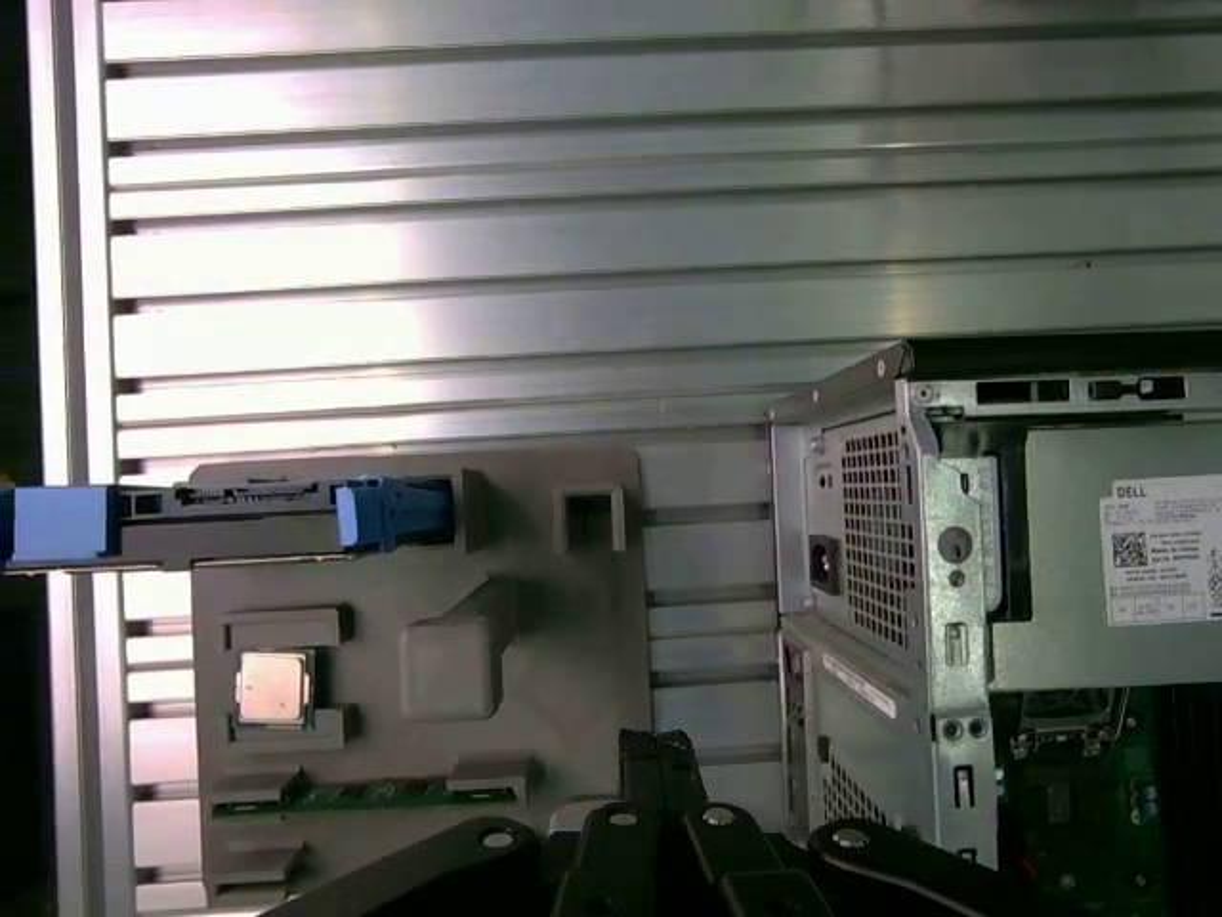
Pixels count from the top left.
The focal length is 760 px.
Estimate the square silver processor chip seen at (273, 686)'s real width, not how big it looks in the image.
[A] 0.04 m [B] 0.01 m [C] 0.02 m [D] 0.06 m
A

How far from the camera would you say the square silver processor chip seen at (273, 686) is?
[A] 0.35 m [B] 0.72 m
A

